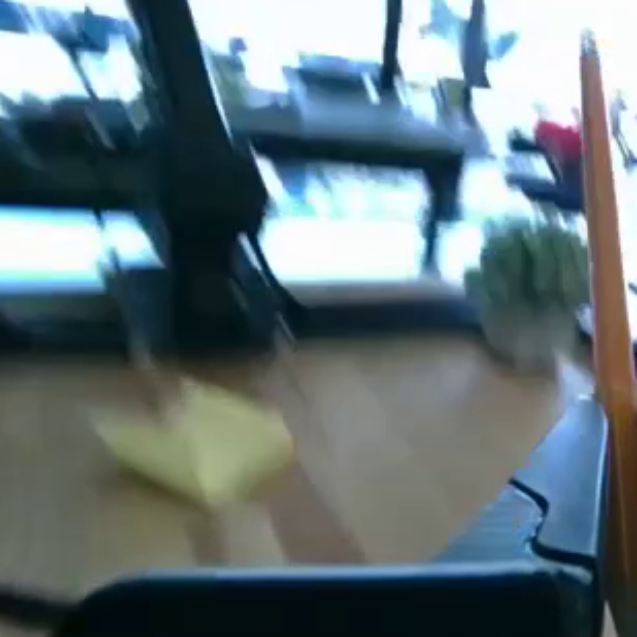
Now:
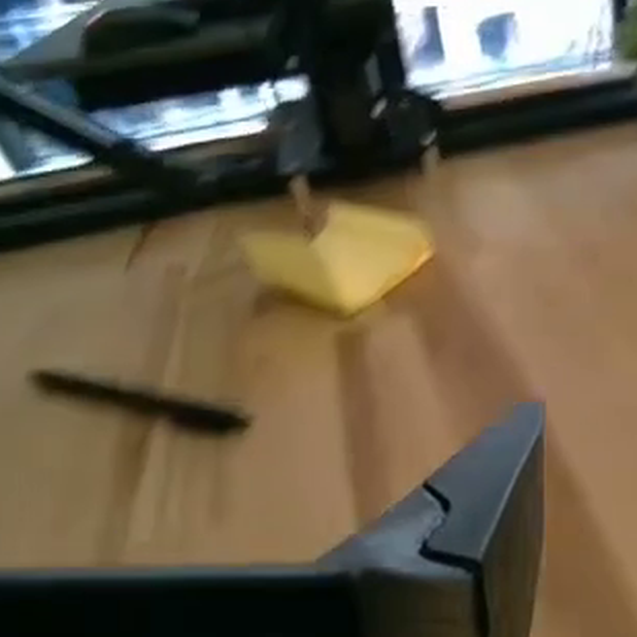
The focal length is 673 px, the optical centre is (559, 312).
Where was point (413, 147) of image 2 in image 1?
[266, 337]
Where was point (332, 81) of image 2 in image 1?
[203, 266]
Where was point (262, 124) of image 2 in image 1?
[97, 283]
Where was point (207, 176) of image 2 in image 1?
[36, 336]
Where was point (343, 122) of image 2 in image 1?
[201, 306]
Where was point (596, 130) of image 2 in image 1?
[434, 339]
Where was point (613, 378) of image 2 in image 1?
hidden
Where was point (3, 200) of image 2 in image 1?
out of view
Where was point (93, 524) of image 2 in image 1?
out of view
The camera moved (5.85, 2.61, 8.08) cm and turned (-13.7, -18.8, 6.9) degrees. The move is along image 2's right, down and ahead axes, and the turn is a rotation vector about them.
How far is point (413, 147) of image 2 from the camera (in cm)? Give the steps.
Match in image 1: (266, 337)
Lens distortion: small
Corrected for the turn = (266, 337) rotated by (13.7, 18.8, -6.9) degrees = (497, 198)
Disparity in x = 497 − 413 = 84 px
Pixels from centre = 497 − 559 = -62 px
Depth = (focal length × move right − pixels from centre × move ahead) / disparity = (673 × 5.85 − (-62) × 8.08) / 84 = (3937.05 − (-500.96)) / 84 = 4438.01 / 84 = 52.8 cm
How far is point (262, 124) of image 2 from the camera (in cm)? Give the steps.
Match in image 1: (97, 283)
Lens distortion: too large to triangulate
Estimated depth ≈ 65.4 cm
